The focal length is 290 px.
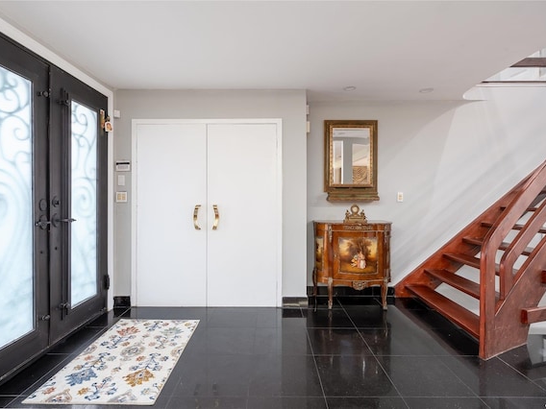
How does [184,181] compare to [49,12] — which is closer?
[49,12]

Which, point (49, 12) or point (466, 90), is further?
point (466, 90)

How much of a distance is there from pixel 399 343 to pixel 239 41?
2770mm

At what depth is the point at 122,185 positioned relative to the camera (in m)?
3.22

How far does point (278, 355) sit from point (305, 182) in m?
1.77

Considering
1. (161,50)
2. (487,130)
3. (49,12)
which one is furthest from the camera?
(487,130)

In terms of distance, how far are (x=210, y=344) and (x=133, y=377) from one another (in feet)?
2.07

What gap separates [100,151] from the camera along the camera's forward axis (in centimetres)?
299

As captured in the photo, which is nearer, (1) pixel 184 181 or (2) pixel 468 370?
(2) pixel 468 370

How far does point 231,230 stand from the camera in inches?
127

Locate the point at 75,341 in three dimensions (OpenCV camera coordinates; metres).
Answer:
(-1.67, 1.16, 2.46)

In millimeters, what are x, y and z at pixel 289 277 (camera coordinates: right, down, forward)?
(190, 830, 3282)

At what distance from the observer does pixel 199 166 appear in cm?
322

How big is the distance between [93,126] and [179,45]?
131 centimetres

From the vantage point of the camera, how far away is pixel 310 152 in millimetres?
3644

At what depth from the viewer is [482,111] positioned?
361 cm

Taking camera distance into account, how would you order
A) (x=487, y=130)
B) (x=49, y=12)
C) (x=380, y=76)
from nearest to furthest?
(x=49, y=12) < (x=380, y=76) < (x=487, y=130)

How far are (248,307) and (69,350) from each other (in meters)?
1.63

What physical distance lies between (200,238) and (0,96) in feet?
6.48

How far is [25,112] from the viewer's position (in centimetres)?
209

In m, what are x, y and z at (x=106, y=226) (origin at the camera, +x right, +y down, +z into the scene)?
(-1.78, 0.23, 3.09)

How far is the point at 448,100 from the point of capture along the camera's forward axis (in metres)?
3.60

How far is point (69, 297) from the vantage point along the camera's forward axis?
2.50 meters
